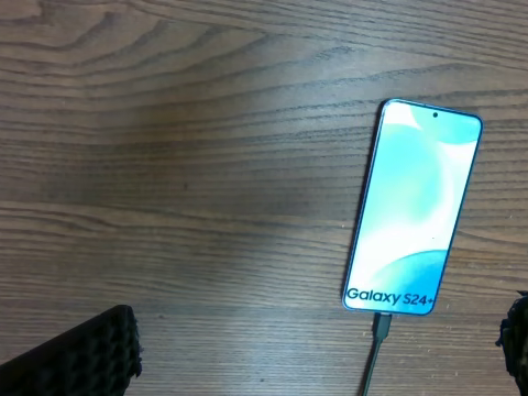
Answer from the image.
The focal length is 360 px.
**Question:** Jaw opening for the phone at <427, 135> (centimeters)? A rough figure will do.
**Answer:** 7

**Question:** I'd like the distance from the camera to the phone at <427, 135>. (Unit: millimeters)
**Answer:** 247

